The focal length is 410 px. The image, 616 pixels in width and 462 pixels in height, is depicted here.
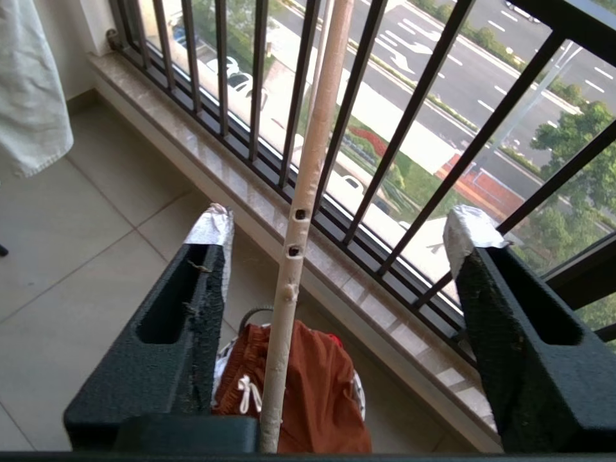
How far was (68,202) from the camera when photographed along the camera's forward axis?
147.0 cm

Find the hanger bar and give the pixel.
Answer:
[295, 244]

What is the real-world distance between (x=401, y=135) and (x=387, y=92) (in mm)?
80

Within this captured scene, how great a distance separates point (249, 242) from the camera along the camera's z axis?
1444 millimetres

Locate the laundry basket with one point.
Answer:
[245,315]

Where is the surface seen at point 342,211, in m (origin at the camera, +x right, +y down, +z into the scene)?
(0.097, -0.055, 1.150)

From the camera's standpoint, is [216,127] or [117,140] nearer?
[216,127]

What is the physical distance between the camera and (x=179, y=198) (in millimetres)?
1519

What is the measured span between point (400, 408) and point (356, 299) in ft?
1.337

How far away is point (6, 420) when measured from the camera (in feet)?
3.729

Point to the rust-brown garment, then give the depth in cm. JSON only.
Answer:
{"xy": [311, 385], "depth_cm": 86.5}

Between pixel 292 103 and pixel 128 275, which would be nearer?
pixel 292 103

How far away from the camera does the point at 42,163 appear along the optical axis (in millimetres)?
1049

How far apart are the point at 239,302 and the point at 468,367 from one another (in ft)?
2.347

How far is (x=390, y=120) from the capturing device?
782 mm

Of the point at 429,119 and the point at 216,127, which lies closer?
the point at 429,119

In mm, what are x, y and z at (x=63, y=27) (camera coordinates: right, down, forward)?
(-812, -677, 1368)

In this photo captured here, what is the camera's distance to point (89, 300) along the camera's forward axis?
131.5cm

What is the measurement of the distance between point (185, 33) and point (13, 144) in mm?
496

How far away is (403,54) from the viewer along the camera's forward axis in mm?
666
